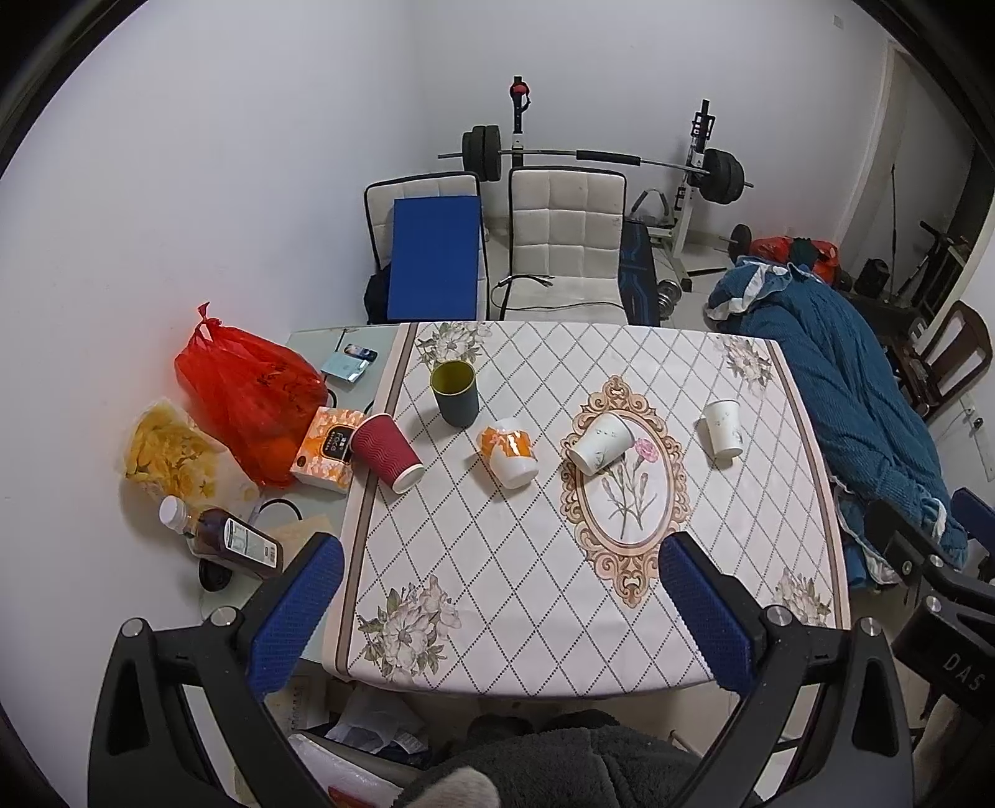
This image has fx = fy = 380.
If you reflected this image in a mirror held along its side edge, would the reflection show the maroon ripple paper cup located at x=378, y=441 to the left or right of the smaller white paper cup located at x=606, y=439?
right

Counting sideways only, which of the maroon ripple paper cup located at x=378, y=441 or the smaller white paper cup located at x=606, y=439 sits farther from the left side of the frame?
the smaller white paper cup

